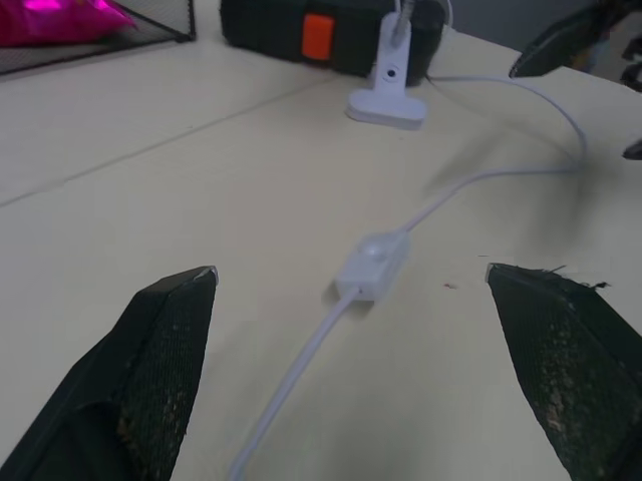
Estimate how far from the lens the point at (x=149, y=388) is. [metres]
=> 0.064 metres
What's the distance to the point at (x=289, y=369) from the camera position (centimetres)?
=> 17.6 centimetres
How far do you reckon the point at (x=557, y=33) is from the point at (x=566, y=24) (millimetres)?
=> 8 millimetres
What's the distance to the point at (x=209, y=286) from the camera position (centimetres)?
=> 9.7 centimetres
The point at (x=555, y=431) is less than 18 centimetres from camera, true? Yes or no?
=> yes
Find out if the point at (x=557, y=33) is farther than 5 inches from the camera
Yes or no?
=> yes
